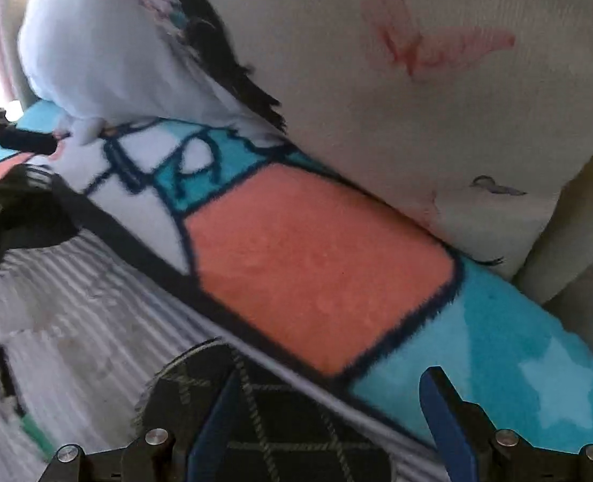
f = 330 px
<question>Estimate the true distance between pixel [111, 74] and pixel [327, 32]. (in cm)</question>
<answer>21.3cm</answer>
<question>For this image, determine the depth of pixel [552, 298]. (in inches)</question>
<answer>6.2in</answer>
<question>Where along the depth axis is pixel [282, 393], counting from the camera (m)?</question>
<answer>0.127m</answer>
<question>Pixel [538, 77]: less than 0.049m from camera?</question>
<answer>No</answer>
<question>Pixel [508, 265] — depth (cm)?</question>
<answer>16.1cm</answer>
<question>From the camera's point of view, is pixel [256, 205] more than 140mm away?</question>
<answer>Yes</answer>
